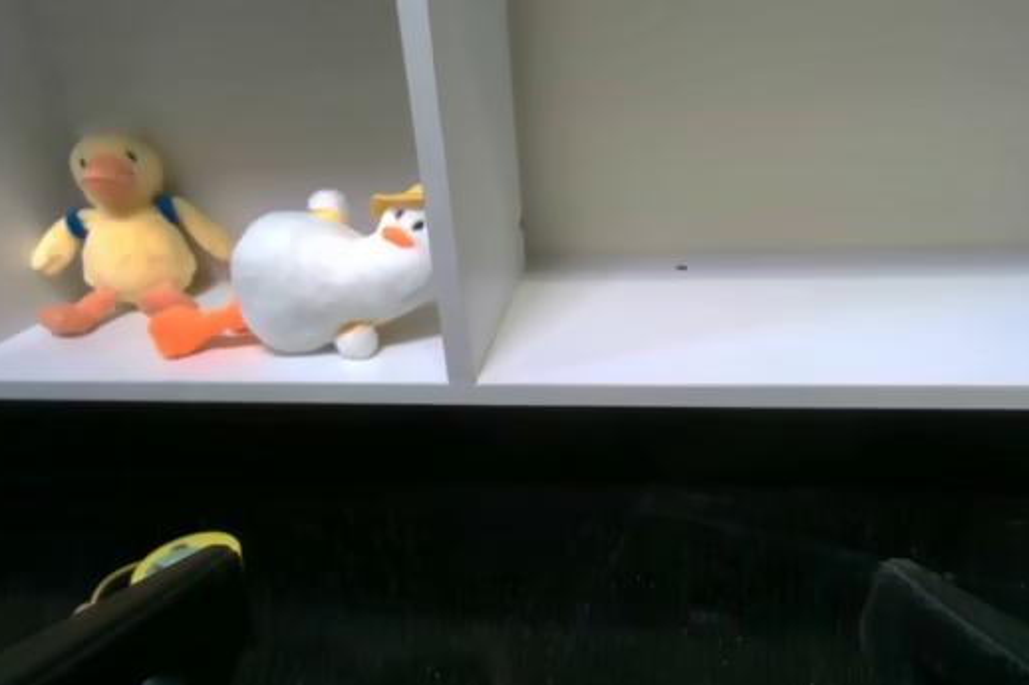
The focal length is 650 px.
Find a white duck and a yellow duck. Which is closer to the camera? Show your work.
White duck: pixel (328, 280), depth ≈ 33.2 cm
Yellow duck: pixel (138, 259), depth ≈ 41.0 cm
Compare the depths: 33.2 < 41.0
Closer to the camera: white duck
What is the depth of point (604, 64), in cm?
40.7
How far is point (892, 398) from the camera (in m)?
0.302
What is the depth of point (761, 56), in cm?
39.6
